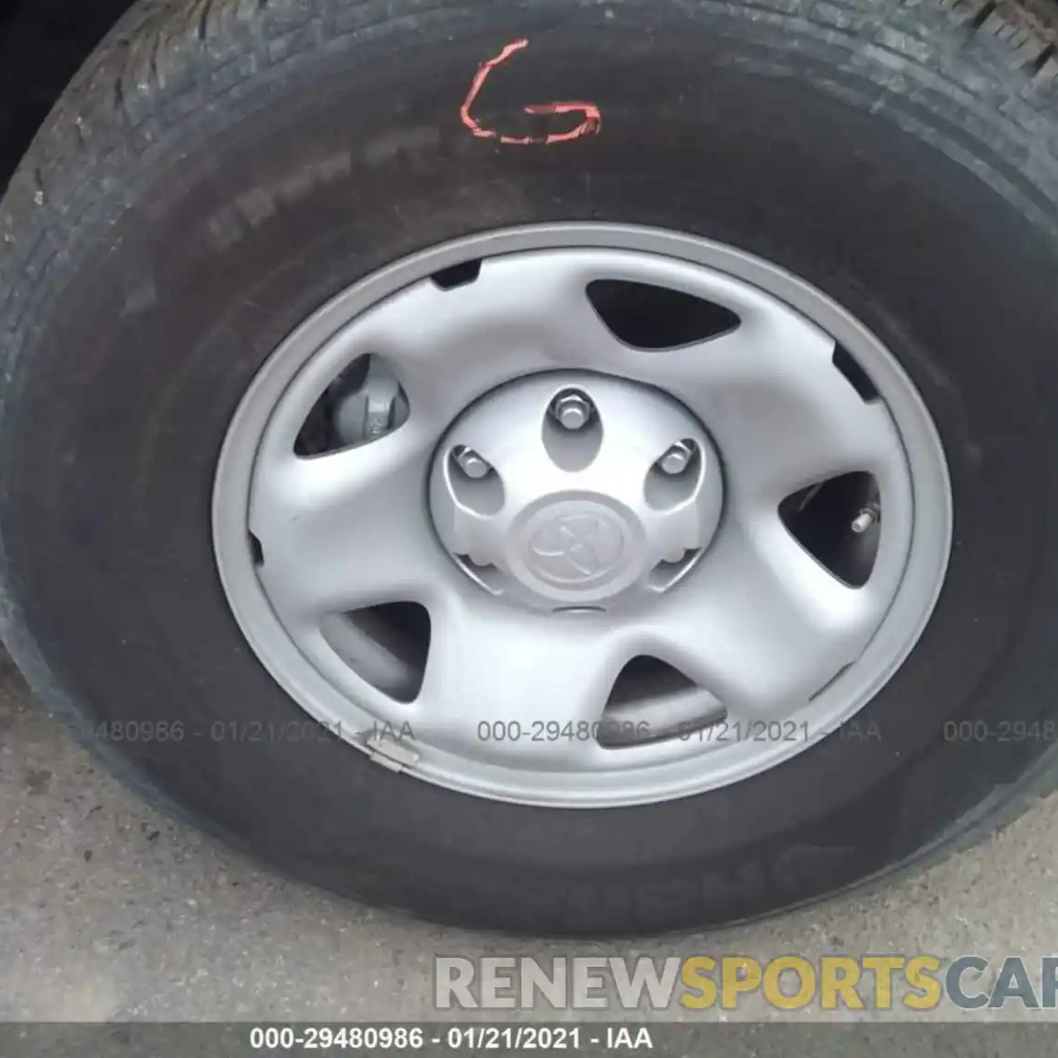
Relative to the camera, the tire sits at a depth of 1.26 m.
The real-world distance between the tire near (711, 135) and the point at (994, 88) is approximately 0.16 m.
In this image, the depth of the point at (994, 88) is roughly 1.26 m.
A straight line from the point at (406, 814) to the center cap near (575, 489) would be 0.25 m long.
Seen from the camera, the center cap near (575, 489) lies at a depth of 1.38 m.
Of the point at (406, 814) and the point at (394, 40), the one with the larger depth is the point at (406, 814).
